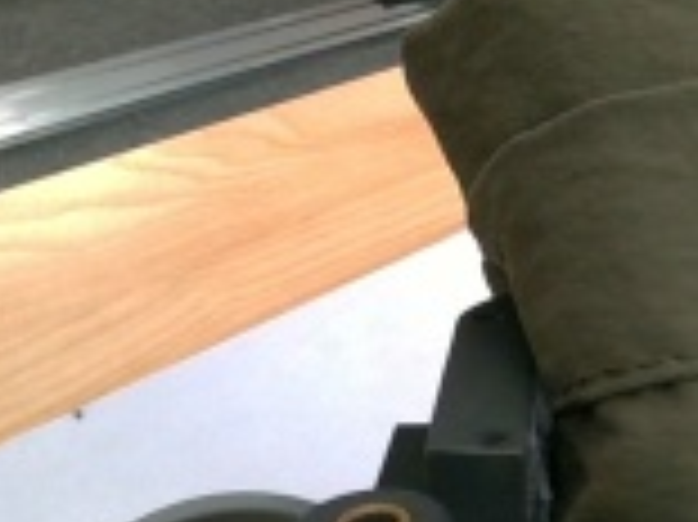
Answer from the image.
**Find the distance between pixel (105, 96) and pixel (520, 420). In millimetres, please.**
1351 mm.

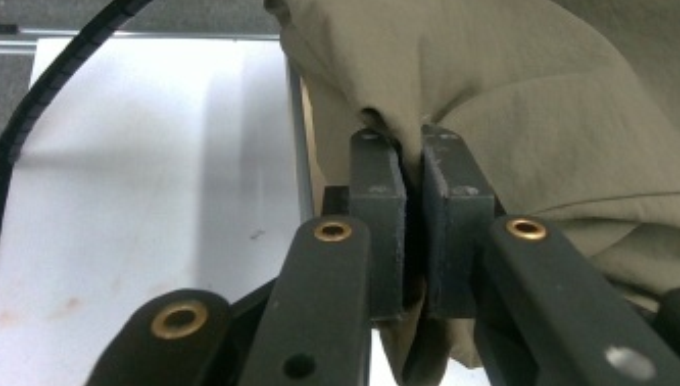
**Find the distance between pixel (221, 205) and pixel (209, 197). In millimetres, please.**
9 mm.

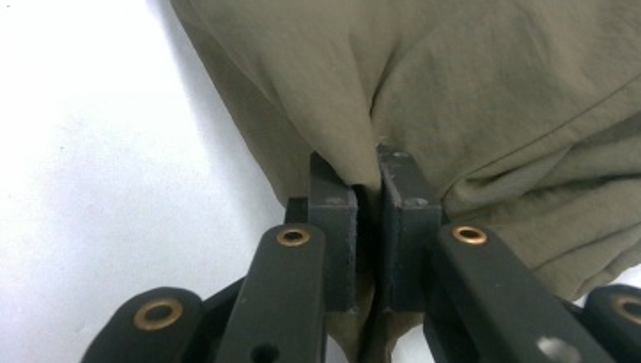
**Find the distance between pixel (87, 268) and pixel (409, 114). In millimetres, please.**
93 mm.

